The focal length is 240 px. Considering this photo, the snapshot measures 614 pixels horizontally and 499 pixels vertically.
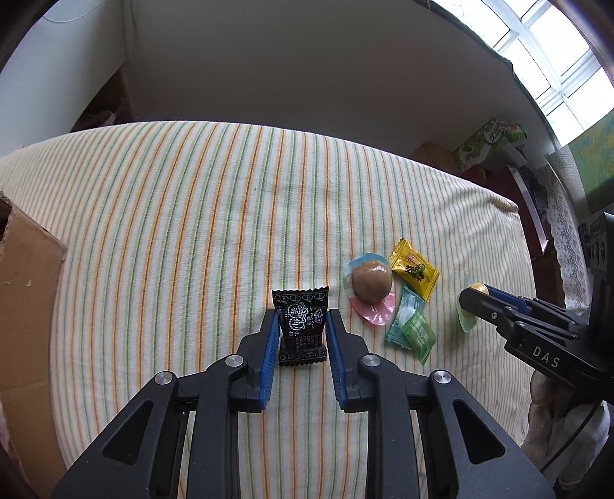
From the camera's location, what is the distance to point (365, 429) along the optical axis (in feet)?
0.423

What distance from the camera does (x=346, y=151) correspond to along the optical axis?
193mm

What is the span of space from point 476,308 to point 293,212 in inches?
6.22

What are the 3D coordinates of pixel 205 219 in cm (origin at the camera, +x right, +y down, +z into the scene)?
(-6.2, -2.3, 14.1)

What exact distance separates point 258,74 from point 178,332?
1.997 feet

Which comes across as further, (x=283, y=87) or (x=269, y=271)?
(x=283, y=87)

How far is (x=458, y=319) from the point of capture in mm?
178

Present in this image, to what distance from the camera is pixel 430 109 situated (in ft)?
1.793

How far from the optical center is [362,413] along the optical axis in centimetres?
13.2

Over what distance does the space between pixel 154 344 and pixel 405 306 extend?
17.1 centimetres

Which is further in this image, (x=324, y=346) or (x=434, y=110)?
(x=434, y=110)

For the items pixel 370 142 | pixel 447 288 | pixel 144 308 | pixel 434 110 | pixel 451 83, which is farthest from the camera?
pixel 370 142

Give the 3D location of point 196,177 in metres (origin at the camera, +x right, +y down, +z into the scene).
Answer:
(-0.074, -0.054, 0.147)

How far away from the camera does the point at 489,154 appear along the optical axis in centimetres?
55.6

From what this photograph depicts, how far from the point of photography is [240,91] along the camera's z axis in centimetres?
51.0

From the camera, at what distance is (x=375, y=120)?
2.036ft

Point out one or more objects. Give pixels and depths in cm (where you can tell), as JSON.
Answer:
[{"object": "green sachet", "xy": [411, 324], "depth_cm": 15.2}, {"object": "yellow sachet", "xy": [414, 271], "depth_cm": 16.6}, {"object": "striped cloth", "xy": [192, 215], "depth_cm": 13.9}, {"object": "black candy wrapper", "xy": [301, 326], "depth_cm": 12.0}, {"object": "pink pack", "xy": [372, 285], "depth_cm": 14.7}, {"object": "cardboard box", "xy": [27, 292]}]

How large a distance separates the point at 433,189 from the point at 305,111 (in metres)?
0.527
